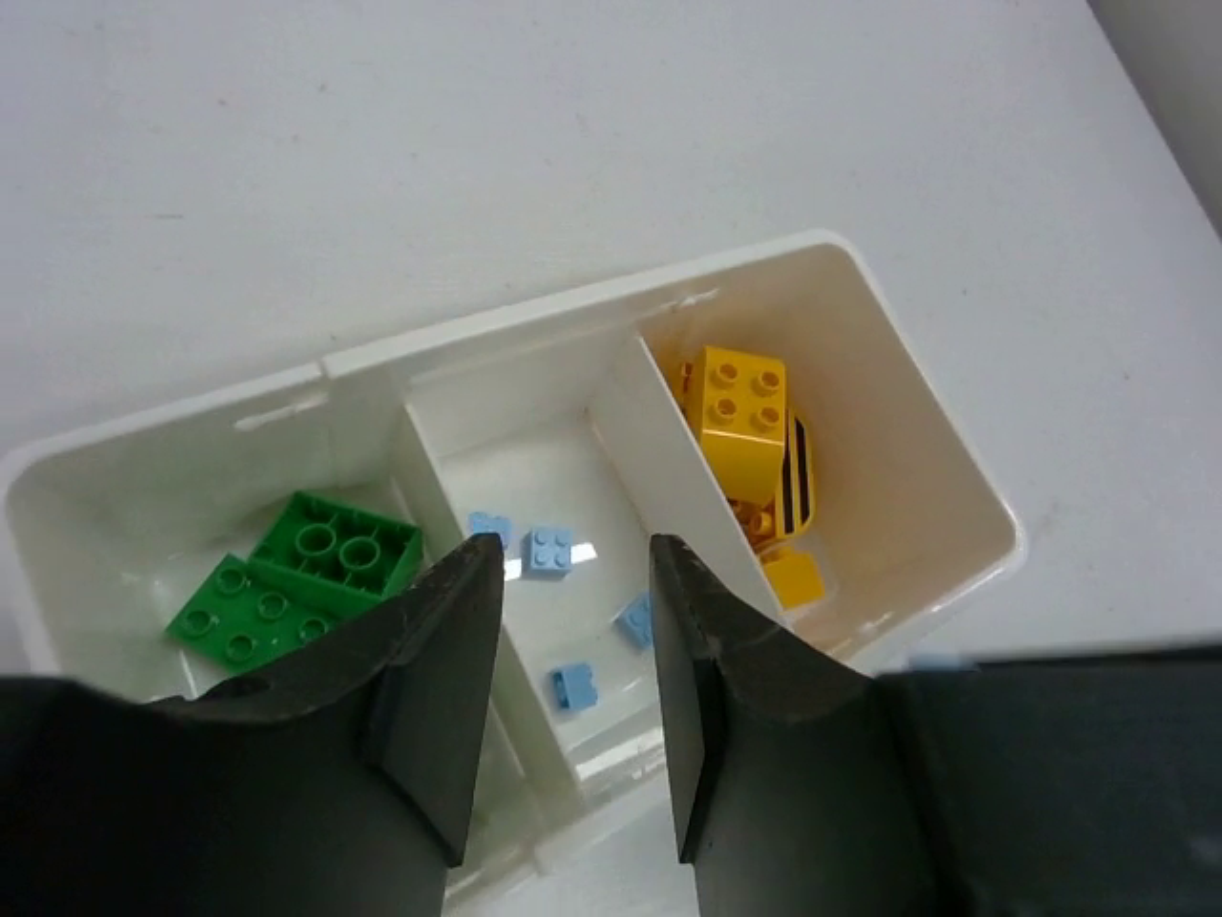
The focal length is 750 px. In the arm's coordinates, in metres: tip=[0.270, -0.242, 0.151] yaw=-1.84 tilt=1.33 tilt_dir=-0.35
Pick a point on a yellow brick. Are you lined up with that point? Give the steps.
Yellow brick: pixel (736, 390)
Going straight down, the gripper lands at: (477, 667)
Error right in the picture ≈ 0.080 m
Error up in the picture ≈ 0.095 m
Picture right, in the arm's axes = (cos(yaw), sin(yaw)) = (cos(-1.84), sin(-1.84)) = (-0.266, -0.964)
Picture up, in the arm's axes = (-sin(yaw), cos(yaw)) = (0.964, -0.266)
Move = error right · picture right + error up · picture up = 0.080 · (-0.266, -0.964) + 0.095 · (0.964, -0.266) = (0.070, -0.102) m
Goal = tip + move = (0.270, -0.242) + (0.070, -0.102) = (0.340, -0.344) m
Length of the move = √(0.070² + (-0.102)²) = 0.124 m
Lined up (within 0.02 m)? 0.124 ≥ 0.02, so no
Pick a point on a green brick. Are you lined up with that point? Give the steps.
Green brick: pixel (239, 619)
Going straight down, the gripper lands at: (477, 667)
Error right in the picture ≈ -0.081 m
Error up in the picture ≈ 0.009 m
Picture right, in the arm's axes = (cos(yaw), sin(yaw)) = (cos(-1.84), sin(-1.84)) = (-0.266, -0.964)
Picture up, in the arm's axes = (-sin(yaw), cos(yaw)) = (0.964, -0.266)
Move = error right · picture right + error up · picture up = -0.081 · (-0.266, -0.964) + 0.009 · (0.964, -0.266) = (0.030, 0.076) m
Goal = tip + move = (0.270, -0.242) + (0.030, 0.076) = (0.300, -0.166) m
Length of the move = √(0.030² + 0.076²) = 0.082 m
Lined up (within 0.02 m)? 0.082 ≥ 0.02, so no
